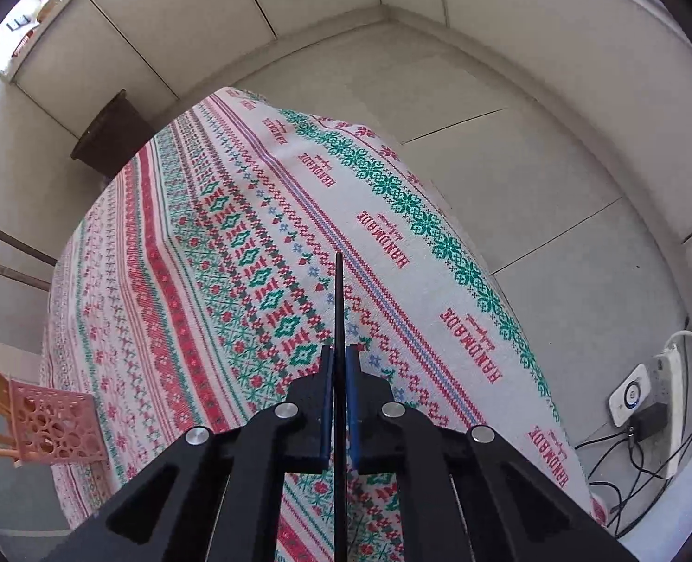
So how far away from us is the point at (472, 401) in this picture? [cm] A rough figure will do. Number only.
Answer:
11
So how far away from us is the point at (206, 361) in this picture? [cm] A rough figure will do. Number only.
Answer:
16
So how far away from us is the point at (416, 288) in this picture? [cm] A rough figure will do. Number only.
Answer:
14
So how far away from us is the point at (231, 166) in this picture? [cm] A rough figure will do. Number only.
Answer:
19
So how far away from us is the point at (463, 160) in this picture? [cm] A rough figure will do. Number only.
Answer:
46
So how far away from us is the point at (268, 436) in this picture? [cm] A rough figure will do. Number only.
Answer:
7
